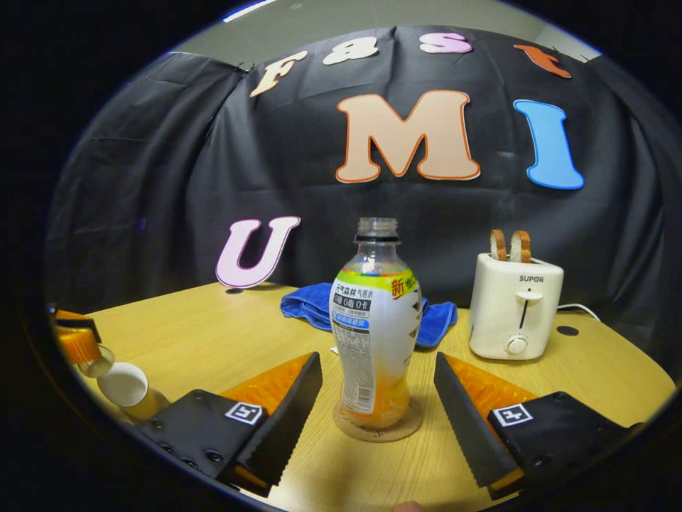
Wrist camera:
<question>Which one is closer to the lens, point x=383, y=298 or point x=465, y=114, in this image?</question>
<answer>point x=383, y=298</answer>
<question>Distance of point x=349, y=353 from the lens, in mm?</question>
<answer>153</answer>
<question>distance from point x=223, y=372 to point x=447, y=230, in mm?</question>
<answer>579</answer>
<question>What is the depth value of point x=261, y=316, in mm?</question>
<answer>484</answer>
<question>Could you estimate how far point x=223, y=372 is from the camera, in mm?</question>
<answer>259</answer>
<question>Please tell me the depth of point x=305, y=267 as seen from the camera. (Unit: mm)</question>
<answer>781</answer>
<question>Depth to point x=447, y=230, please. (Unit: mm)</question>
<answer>519</answer>
